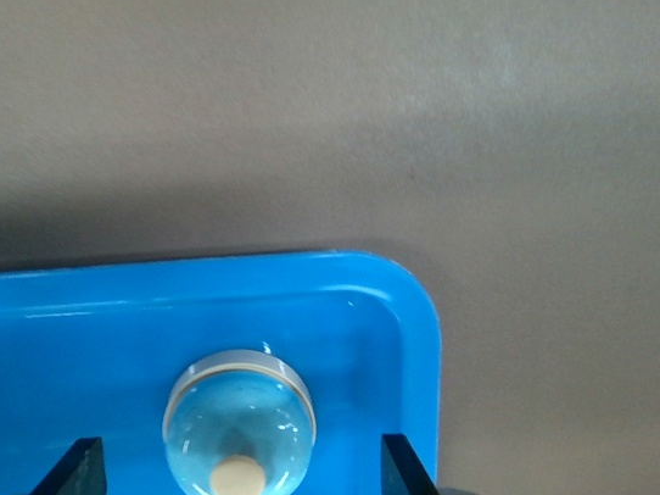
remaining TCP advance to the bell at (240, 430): 10 mm.
